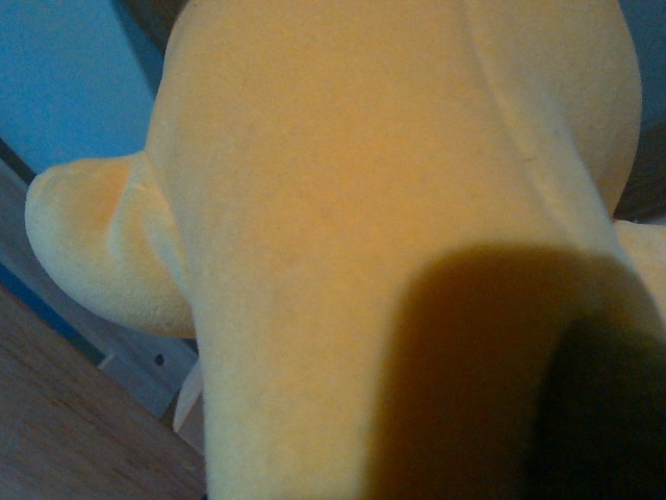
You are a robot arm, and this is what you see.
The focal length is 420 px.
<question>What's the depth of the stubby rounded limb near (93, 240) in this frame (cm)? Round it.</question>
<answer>10</answer>
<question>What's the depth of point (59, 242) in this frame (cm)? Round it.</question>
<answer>10</answer>
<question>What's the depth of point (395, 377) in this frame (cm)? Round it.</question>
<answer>6</answer>
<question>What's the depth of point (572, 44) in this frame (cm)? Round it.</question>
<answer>8</answer>
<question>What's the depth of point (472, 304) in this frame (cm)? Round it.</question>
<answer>7</answer>
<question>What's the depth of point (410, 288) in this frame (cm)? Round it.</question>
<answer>7</answer>
